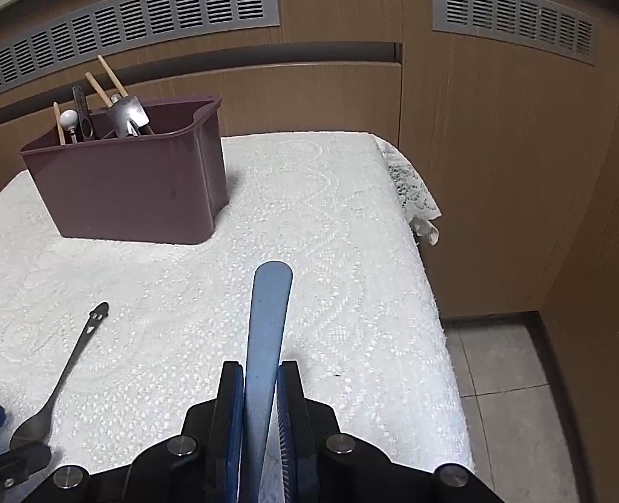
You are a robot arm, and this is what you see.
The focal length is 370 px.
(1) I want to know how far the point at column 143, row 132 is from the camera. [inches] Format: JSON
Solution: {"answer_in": 11.9}
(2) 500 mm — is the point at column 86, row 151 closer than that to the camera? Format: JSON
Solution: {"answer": true}
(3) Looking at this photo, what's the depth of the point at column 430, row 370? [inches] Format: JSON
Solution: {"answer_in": 8.4}
